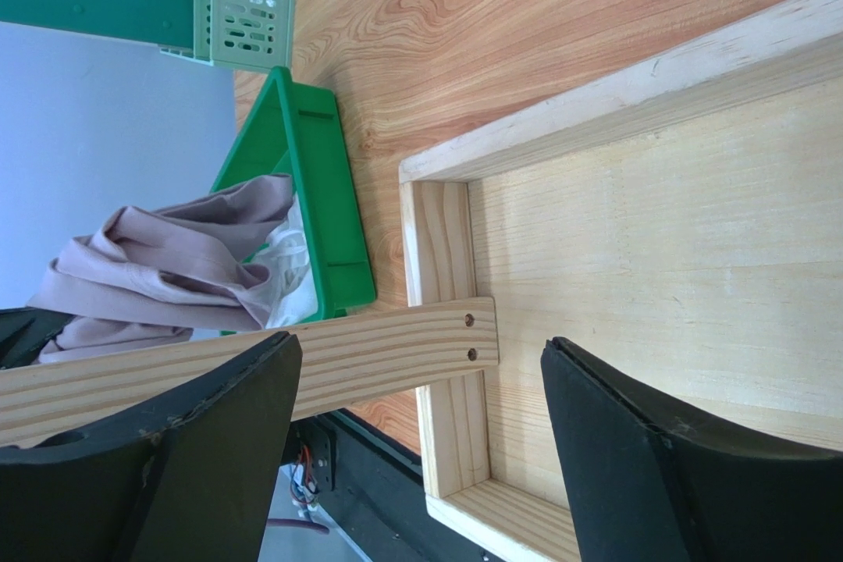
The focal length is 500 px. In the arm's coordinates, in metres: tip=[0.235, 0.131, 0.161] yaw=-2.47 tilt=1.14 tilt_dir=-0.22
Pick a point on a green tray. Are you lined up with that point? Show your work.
Green tray: pixel (289, 129)
Going straight down, the gripper lands at: (672, 296)
Error right in the picture ~ -0.321 m
Error up in the picture ~ 0.123 m
Picture right, in the arm's axes = (cos(yaw), sin(yaw)) = (cos(-2.47), sin(-2.47)) = (-0.783, -0.622)
Picture up, in the arm's axes = (-sin(yaw), cos(yaw)) = (0.622, -0.783)
Move = error right * picture right + error up * picture up = -0.321 * (-0.783, -0.622) + 0.123 * (0.622, -0.783) = (0.328, 0.103) m
Target = tip + move = (0.235, 0.131) + (0.328, 0.103) = (0.563, 0.234) m
Distance to move = sqrt(0.328**2 + 0.103**2) = 0.344 m
Lined up (within 0.02 m)? 0.344 >= 0.02, so no
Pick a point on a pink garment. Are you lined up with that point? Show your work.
Pink garment: pixel (150, 279)
Going straight down, the gripper lands at: (672, 296)
Error right in the picture ~ -0.357 m
Error up in the picture ~ -0.007 m, after correcting for the viewing angle (in raw pixels, the point is above the landing spot)
Picture right, in the arm's axes = (cos(yaw), sin(yaw)) = (cos(-2.47), sin(-2.47)) = (-0.783, -0.622)
Picture up, in the arm's axes = (-sin(yaw), cos(yaw)) = (0.622, -0.783)
Move = error right * picture right + error up * picture up = -0.357 * (-0.783, -0.622) + (-0.007) * (0.622, -0.783) = (0.275, 0.228) m
Target = tip + move = (0.235, 0.131) + (0.275, 0.228) = (0.510, 0.359) m
Distance to move = sqrt(0.275**2 + 0.228**2) = 0.357 m
Lined up (within 0.02 m)? 0.357 >= 0.02, so no
